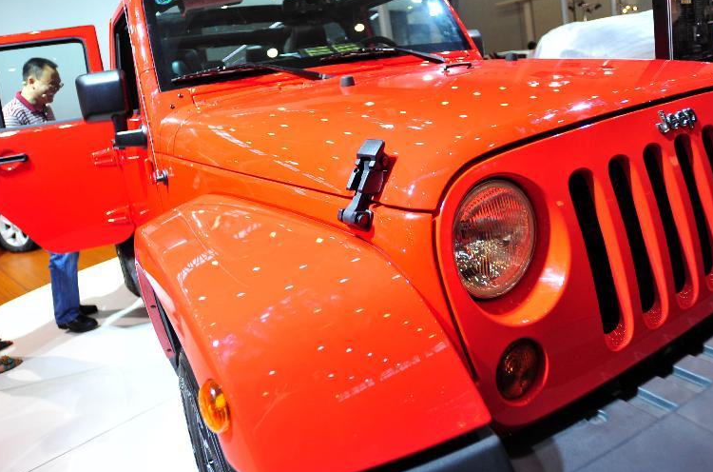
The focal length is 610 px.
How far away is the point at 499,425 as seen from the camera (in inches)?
43.3

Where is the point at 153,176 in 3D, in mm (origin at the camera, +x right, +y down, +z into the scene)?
(-813, -238, 2459)

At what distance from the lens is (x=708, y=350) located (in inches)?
49.6

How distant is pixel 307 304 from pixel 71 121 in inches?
118

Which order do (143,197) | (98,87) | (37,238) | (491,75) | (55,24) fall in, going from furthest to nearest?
(55,24) → (37,238) → (143,197) → (98,87) → (491,75)

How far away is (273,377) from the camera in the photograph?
0.98 metres

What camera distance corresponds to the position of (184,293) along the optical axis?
3.92ft

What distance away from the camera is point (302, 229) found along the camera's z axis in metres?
1.28

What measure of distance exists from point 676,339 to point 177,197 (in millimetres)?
1572

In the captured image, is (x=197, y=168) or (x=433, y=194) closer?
(x=433, y=194)

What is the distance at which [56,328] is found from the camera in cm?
408

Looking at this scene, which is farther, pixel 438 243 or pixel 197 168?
pixel 197 168

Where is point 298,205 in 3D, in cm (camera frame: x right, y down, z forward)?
(-13, -7, 138)

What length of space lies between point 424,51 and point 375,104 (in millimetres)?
1281

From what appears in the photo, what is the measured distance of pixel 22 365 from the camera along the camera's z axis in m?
3.55

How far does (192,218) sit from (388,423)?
87cm

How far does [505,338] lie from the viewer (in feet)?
3.51

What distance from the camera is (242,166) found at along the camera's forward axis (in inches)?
62.9

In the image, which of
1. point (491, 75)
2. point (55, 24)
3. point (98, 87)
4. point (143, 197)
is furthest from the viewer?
point (55, 24)

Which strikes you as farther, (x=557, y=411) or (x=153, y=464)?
(x=153, y=464)

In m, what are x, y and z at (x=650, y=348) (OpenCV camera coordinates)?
(0.59, 0.22, 1.22)

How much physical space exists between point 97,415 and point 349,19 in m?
2.09

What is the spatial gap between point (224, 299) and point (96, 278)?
446cm
